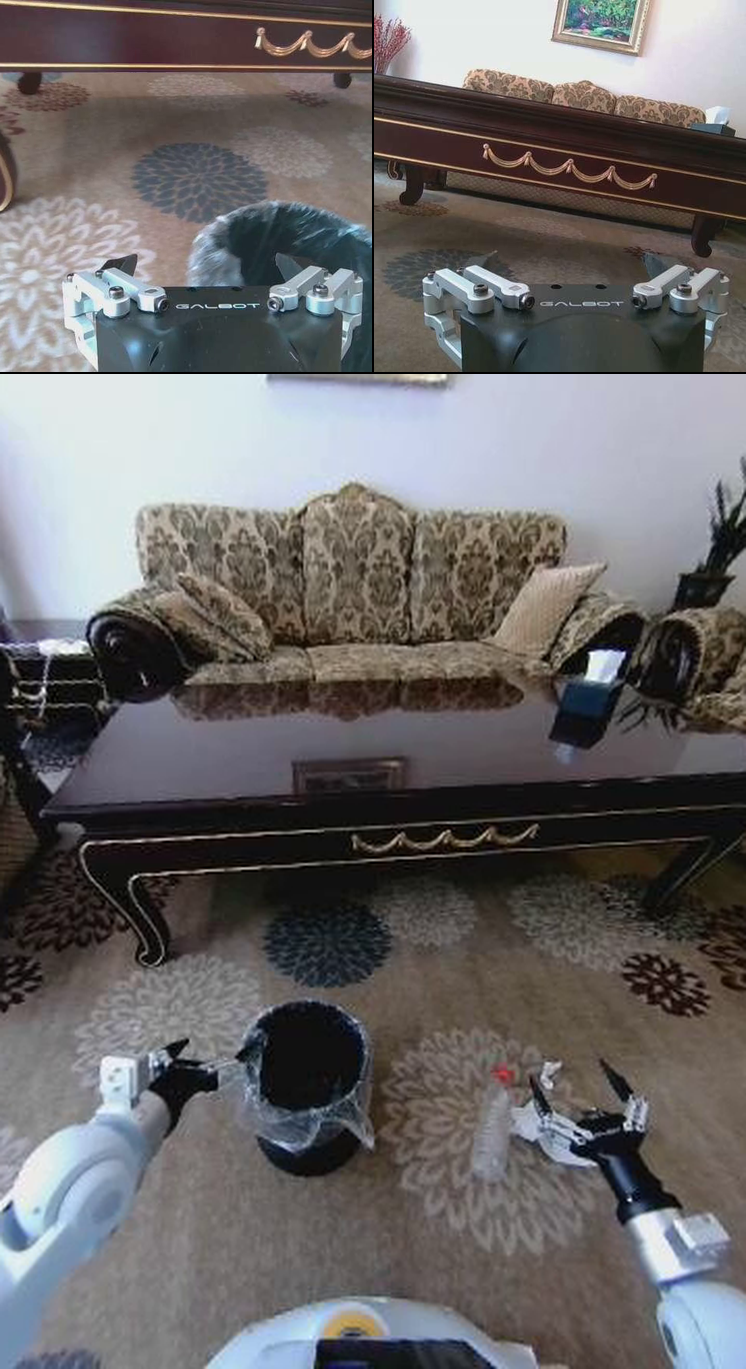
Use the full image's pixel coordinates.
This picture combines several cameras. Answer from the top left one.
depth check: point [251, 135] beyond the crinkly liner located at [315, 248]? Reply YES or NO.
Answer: YES
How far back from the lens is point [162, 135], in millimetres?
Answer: 1013
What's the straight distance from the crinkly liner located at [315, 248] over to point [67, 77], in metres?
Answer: 1.334
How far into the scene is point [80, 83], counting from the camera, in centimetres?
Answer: 132.1
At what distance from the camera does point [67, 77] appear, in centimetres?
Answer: 136.8
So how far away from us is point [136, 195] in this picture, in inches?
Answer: 29.8
